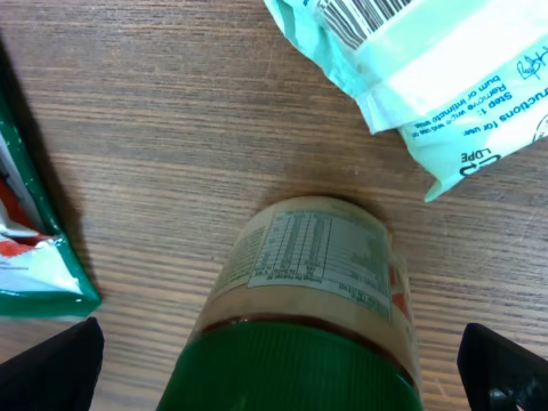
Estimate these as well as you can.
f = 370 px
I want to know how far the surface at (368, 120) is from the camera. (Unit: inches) about 4.1 inches
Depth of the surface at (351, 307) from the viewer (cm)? about 8.9 centimetres
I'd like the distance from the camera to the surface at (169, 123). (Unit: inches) about 5.2 inches
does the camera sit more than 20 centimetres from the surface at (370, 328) no
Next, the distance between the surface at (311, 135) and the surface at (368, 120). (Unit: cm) about 2.3 centimetres
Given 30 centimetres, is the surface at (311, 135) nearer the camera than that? yes
